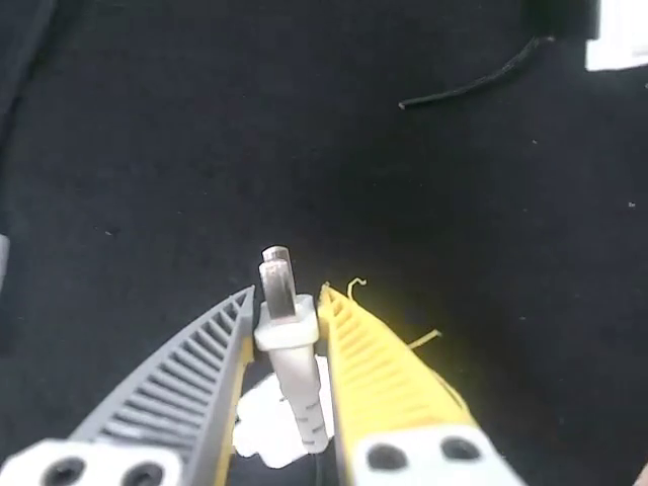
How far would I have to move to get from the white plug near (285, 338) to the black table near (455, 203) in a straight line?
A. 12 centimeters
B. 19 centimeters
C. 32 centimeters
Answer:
A
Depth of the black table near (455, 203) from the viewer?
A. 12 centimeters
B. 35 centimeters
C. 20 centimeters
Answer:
C
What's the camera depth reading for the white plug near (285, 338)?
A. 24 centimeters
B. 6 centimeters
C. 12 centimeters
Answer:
C
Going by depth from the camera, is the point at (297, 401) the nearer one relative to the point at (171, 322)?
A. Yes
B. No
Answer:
A
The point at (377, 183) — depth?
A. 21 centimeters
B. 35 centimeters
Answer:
A
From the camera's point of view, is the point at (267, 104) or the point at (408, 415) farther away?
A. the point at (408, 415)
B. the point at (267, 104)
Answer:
B
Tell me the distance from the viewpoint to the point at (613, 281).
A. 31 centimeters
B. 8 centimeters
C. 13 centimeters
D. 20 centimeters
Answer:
D
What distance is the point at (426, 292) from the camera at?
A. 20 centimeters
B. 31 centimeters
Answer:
A
